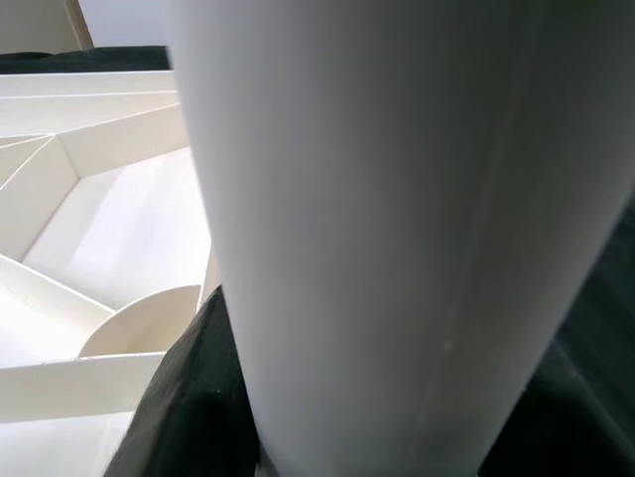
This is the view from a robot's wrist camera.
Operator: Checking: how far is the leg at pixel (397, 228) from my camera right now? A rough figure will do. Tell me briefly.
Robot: The depth is 4 cm.
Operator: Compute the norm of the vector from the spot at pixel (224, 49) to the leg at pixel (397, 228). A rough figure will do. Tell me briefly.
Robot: 3 cm or so.
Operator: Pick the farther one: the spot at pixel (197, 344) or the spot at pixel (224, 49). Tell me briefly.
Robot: The spot at pixel (197, 344), it's more distant.
